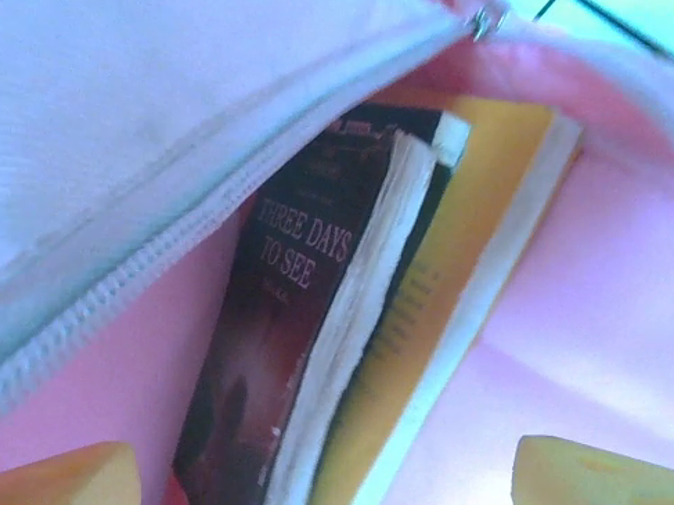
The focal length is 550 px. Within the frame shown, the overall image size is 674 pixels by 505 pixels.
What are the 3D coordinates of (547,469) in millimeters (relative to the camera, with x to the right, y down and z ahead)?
(31, 32, 80)

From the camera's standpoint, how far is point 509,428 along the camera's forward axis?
234mm

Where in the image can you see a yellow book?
(479, 246)

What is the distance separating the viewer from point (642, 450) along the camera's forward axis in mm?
198

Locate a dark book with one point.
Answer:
(287, 345)

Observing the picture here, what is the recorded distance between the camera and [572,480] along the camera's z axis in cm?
7.4

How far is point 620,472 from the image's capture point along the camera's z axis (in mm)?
76

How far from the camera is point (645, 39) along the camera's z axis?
0.245 meters

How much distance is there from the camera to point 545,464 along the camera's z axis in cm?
8.0

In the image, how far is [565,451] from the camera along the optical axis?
8.2cm

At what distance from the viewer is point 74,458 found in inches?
3.17

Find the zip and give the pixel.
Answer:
(79, 329)
